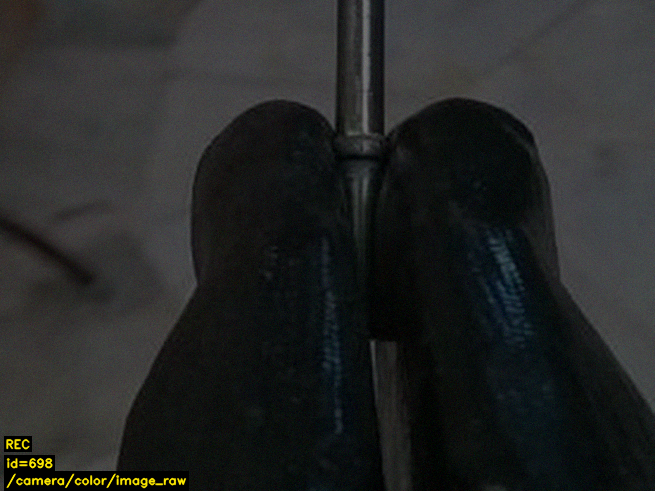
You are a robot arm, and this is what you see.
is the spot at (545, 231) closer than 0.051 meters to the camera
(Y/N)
N.

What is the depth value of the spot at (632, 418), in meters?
Roughly 0.068 meters.

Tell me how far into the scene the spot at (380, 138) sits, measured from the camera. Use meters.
Roughly 0.102 meters.

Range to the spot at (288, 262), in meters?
Roughly 0.072 meters.

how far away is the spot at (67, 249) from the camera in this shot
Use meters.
Roughly 1.071 meters.

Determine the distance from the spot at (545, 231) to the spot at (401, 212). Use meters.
Roughly 0.012 meters.

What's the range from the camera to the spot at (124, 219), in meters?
Roughly 1.080 meters.

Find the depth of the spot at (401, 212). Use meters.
Roughly 0.087 meters.

